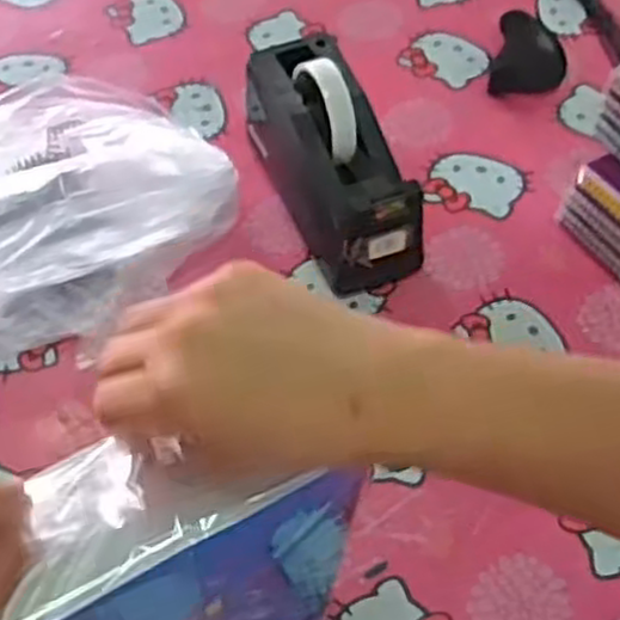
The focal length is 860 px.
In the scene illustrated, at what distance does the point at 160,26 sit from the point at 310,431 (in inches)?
27.96

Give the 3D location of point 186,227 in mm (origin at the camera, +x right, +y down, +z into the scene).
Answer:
(-97, -62, 672)

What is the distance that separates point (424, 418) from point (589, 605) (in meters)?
0.340

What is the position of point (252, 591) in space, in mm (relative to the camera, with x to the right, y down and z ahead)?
(-38, 185, 547)

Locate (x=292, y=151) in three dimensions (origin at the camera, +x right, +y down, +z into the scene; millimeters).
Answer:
(-17, -125, 710)

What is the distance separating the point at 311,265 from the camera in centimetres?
72.6

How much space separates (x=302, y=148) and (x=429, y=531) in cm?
30.8

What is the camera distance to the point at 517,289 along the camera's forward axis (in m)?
0.716

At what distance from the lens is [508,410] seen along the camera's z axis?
30.5cm

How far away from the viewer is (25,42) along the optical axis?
34.73 inches

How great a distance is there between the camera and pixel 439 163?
801 mm

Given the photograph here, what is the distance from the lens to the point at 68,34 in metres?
0.888

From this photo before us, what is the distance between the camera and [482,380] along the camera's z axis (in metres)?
0.302

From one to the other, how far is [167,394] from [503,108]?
25.35 inches

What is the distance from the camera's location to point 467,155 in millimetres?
808

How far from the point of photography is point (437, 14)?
0.932 meters
